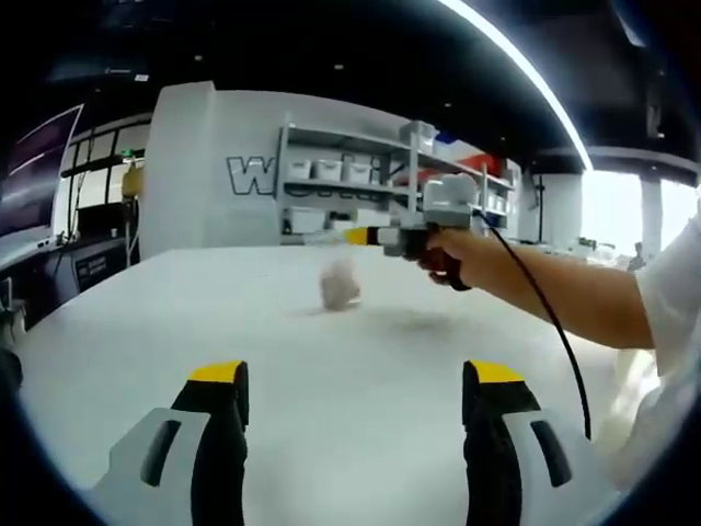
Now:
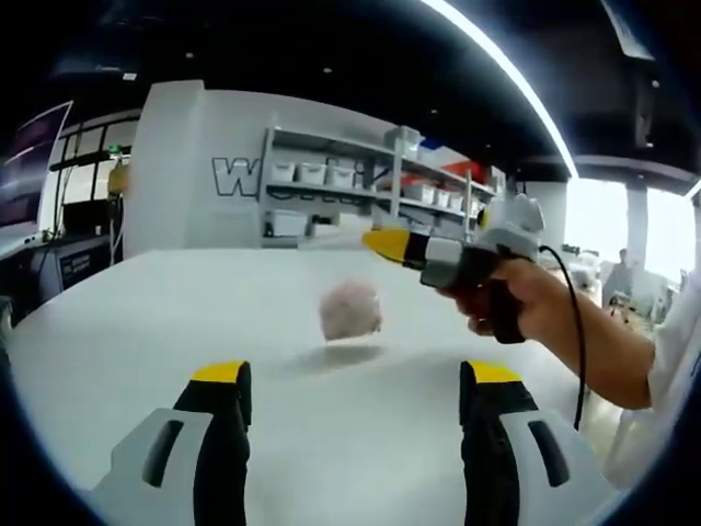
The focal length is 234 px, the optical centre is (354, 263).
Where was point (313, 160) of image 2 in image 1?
[329, 157]
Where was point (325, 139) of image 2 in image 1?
[340, 136]
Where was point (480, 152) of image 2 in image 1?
[495, 145]
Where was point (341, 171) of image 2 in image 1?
[357, 167]
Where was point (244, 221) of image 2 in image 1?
[262, 219]
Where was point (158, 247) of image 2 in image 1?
[175, 247]
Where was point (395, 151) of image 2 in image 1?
[411, 146]
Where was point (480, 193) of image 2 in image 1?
[496, 187]
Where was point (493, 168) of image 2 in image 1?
[508, 161]
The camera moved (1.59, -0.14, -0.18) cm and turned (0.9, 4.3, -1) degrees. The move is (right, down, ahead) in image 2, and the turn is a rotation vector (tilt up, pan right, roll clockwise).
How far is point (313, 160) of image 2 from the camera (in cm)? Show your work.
Match in image 1: (329, 157)
Lens distortion: too large to triangulate
Depth by eye ≈ 279.7 cm
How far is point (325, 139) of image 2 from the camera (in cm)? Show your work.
Match in image 1: (340, 136)
Lens distortion: too large to triangulate
Depth by eye ≈ 232.1 cm
